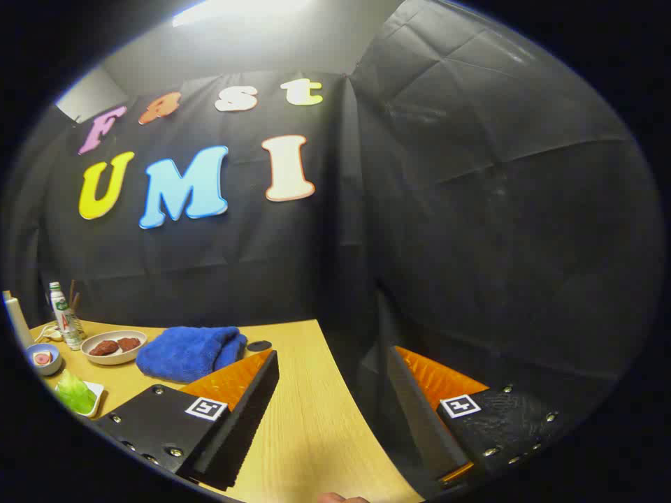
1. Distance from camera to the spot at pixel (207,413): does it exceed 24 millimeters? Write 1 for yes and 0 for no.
1
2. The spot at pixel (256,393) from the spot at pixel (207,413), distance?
Approximately 34 millimeters
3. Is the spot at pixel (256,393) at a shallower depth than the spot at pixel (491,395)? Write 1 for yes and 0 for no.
0
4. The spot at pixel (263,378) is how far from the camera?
Approximately 97 millimeters
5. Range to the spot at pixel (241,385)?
Approximately 83 millimeters
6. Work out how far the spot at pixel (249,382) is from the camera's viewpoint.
Approximately 87 millimeters
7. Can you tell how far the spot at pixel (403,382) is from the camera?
Approximately 92 millimeters
